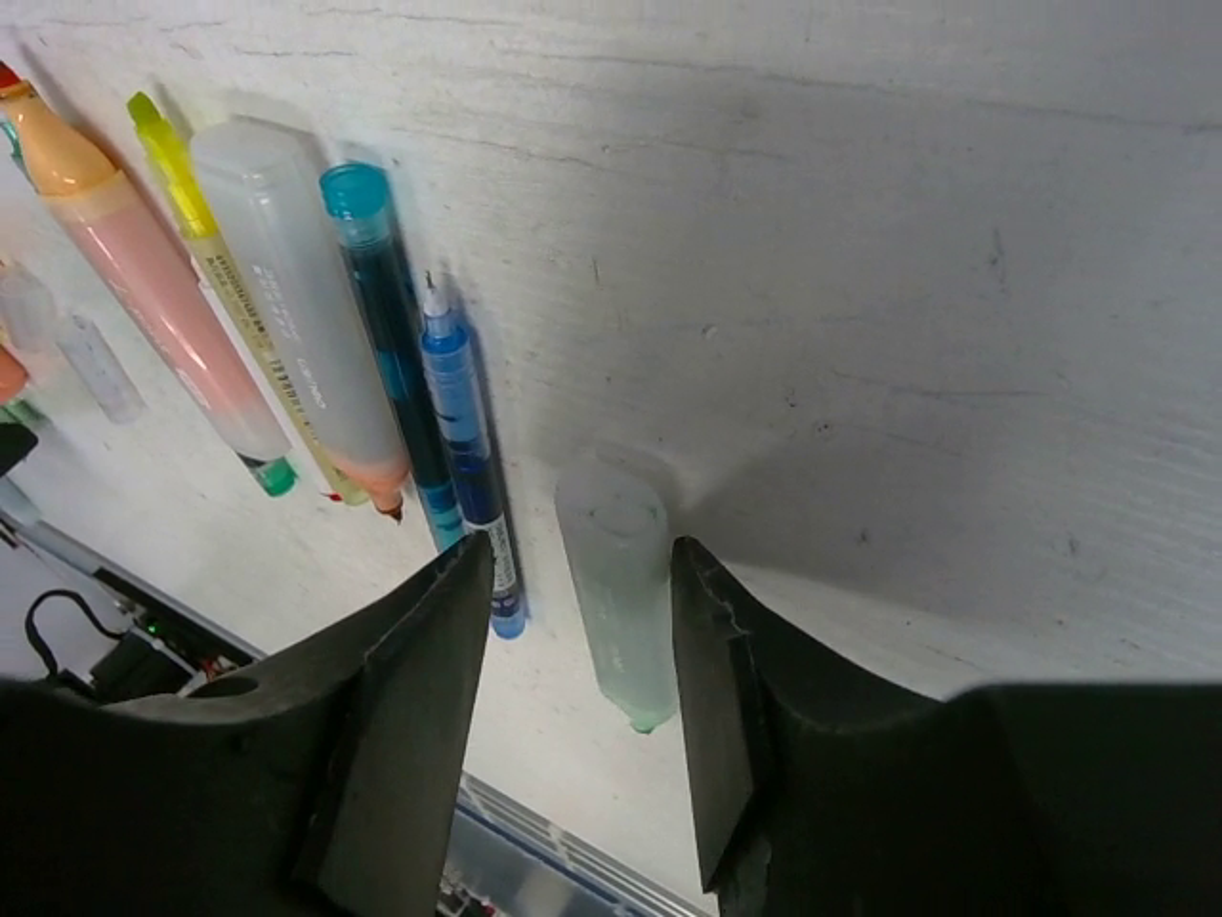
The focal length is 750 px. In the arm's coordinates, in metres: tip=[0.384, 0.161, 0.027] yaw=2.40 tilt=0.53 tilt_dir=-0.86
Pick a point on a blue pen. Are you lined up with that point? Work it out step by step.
Blue pen: at (447, 354)
Where the gripper would land: (591, 537)
Error right in the image ≈ -0.030 m
Error up in the image ≈ 0.035 m
Image right, in the arm's axes = (cos(yaw), sin(yaw)) = (cos(2.40), sin(2.40)) = (-0.737, 0.675)
Image up, in the arm's axes = (-sin(yaw), cos(yaw)) = (-0.675, -0.737)
Move = error right × image right + error up × image up = -0.030 × (-0.737, 0.675) + 0.035 × (-0.675, -0.737) = (-0.002, -0.046) m
Target = tip + move = (0.384, 0.161) + (-0.002, -0.046) = (0.382, 0.115) m
Distance to move = √((-0.002)² + (-0.046)²) = 0.046 m
Lined up (within 0.02 m)? 0.046 ≥ 0.02, so no
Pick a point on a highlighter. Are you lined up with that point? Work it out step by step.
Highlighter: at (256, 172)
Where the gripper would land: (591, 537)
Error right in the image ≈ -0.059 m
Error up in the image ≈ 0.065 m
Image right, in the arm's axes = (cos(yaw), sin(yaw)) = (cos(2.40), sin(2.40)) = (-0.737, 0.675)
Image up, in the arm's axes = (-sin(yaw), cos(yaw)) = (-0.675, -0.737)
Move = error right × image right + error up × image up = -0.059 × (-0.737, 0.675) + 0.065 × (-0.675, -0.737) = (0.000, -0.088) m
Target = tip + move = (0.384, 0.161) + (0.000, -0.088) = (0.384, 0.073) m
Distance to move = √(0.000² + (-0.088)²) = 0.088 m
Lined up (within 0.02 m)? 0.088 ≥ 0.02, so no
